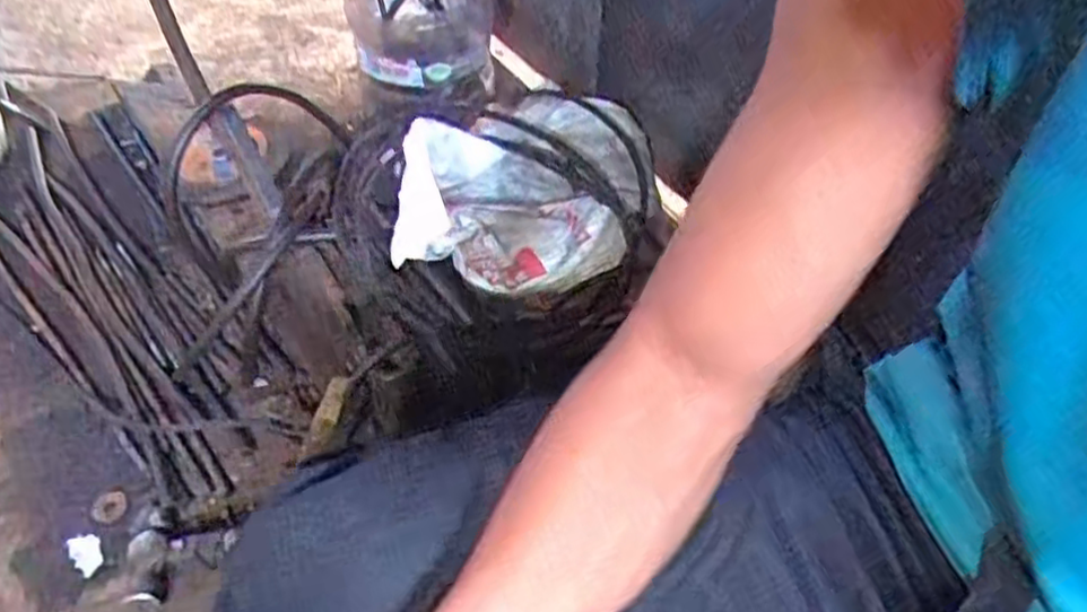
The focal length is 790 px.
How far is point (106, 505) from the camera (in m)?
0.960
